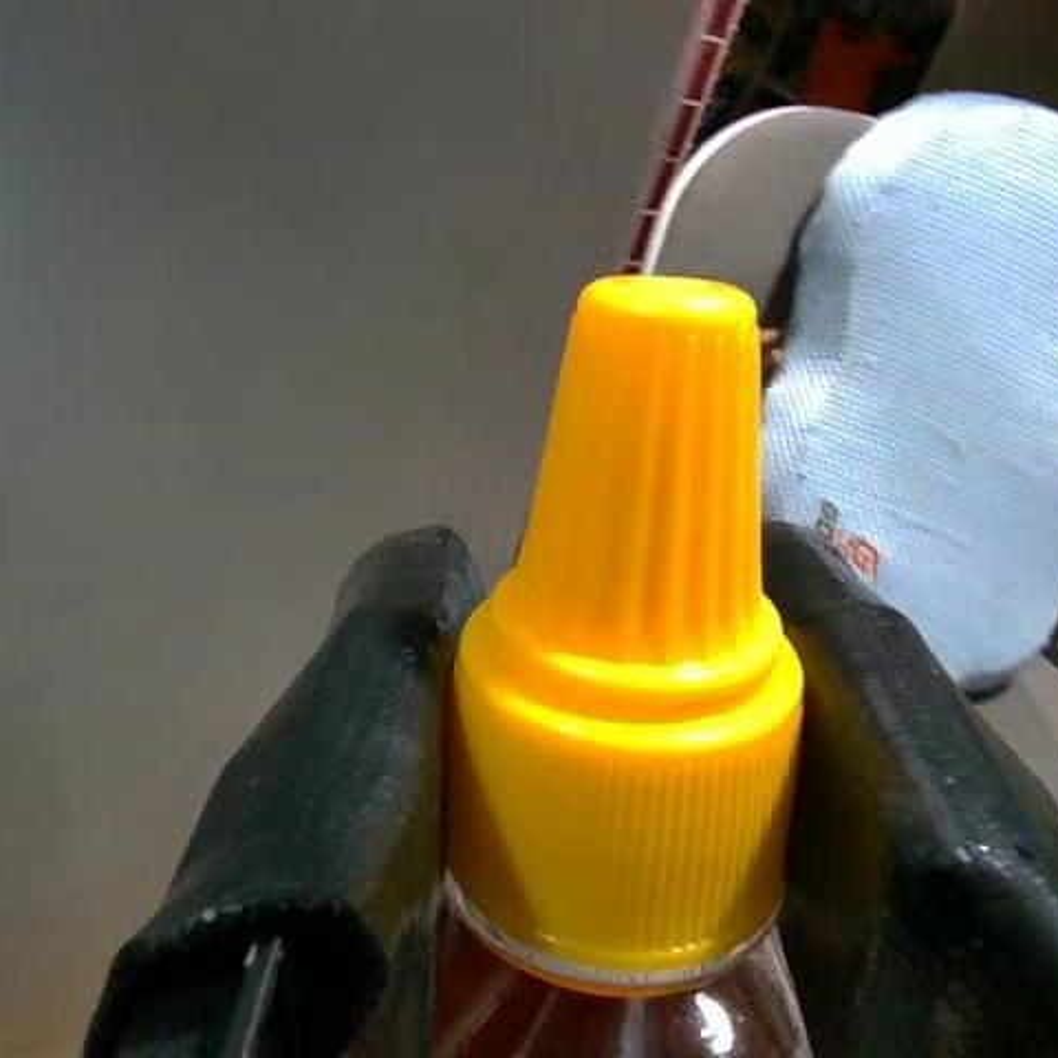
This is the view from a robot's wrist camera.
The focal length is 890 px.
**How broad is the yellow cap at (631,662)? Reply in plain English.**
To grasp the yellow cap at (631,662), the gripper must open about 2.5 cm.

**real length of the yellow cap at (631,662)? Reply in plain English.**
The longest measurement of the yellow cap at (631,662) is around 5.3 cm.

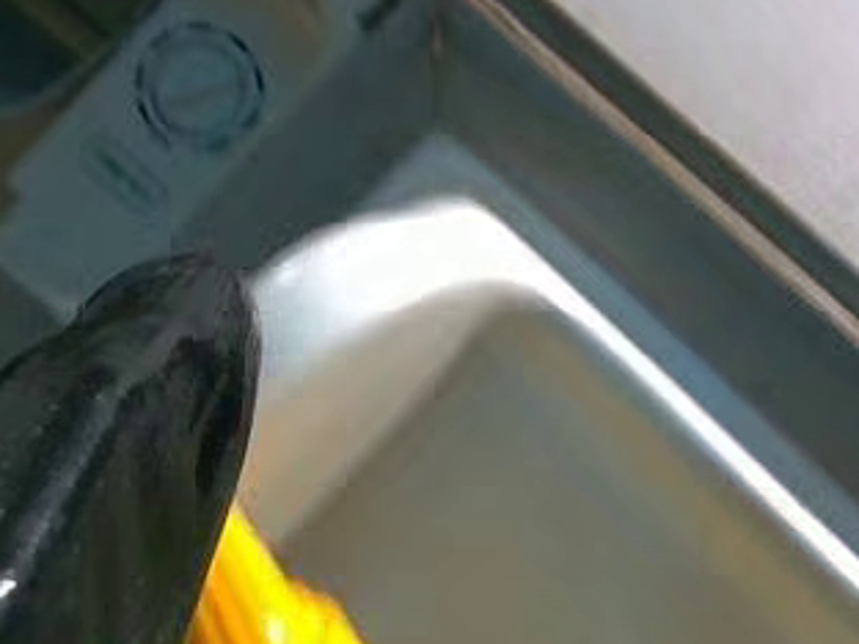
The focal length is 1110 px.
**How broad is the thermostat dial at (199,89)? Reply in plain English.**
To grasp the thermostat dial at (199,89), the gripper must open about 4.2 cm.

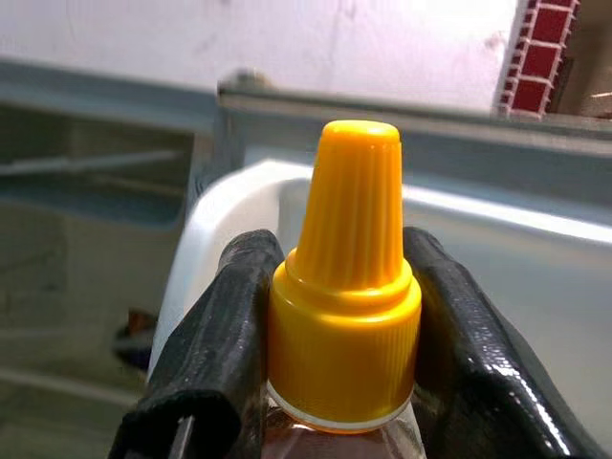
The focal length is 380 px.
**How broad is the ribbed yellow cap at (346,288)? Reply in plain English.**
To grasp the ribbed yellow cap at (346,288), the gripper must open about 2.7 cm.

